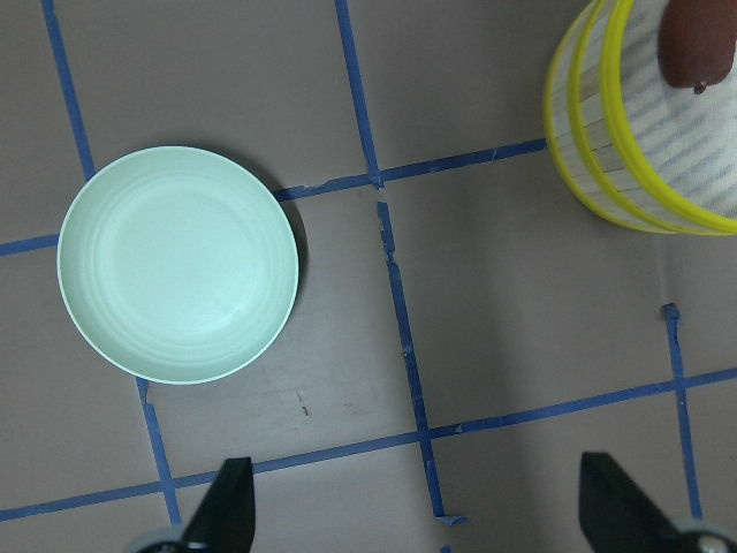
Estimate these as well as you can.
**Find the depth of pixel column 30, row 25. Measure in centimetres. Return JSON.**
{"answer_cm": 44.6}

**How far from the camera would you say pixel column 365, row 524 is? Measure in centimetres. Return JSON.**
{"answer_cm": 50.0}

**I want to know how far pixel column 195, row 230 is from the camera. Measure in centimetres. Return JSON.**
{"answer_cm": 46.5}

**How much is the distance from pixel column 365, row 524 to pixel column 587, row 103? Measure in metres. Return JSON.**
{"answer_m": 0.407}

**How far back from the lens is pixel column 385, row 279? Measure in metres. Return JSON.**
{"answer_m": 0.476}

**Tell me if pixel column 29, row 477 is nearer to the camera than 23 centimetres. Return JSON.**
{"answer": false}

